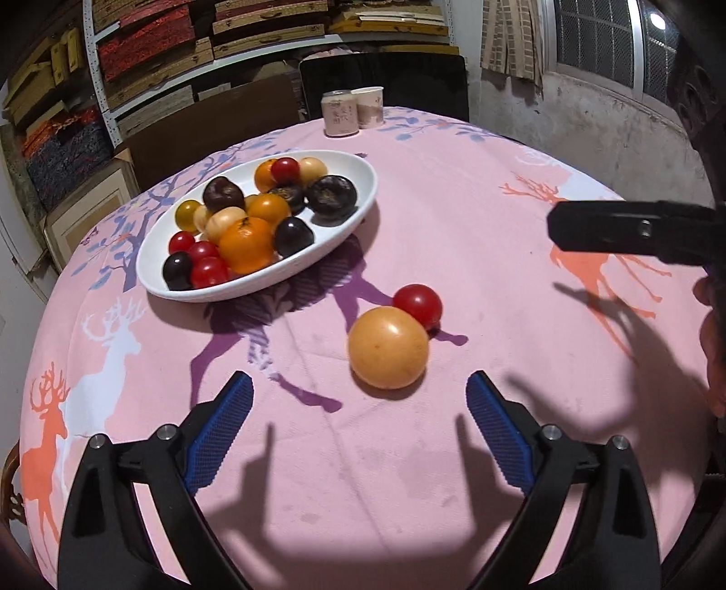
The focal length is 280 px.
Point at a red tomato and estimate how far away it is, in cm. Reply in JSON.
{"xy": [417, 304], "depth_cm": 15.8}
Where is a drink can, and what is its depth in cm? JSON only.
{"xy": [337, 112], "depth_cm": 42.9}
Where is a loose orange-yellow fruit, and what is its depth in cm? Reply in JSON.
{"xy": [388, 347], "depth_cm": 13.3}
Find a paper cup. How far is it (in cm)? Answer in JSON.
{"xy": [369, 106], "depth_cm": 45.4}
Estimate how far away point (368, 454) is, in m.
0.12
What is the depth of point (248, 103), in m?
0.98
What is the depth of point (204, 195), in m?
0.22
